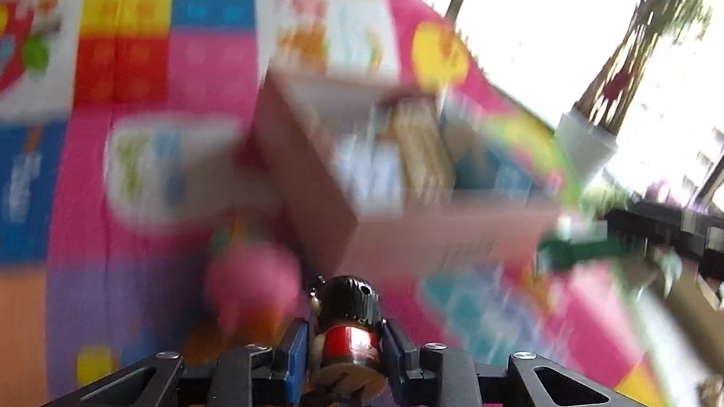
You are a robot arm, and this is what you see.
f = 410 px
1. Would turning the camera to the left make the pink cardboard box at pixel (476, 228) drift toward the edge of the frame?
yes
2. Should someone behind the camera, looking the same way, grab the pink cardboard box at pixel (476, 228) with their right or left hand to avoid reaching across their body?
right
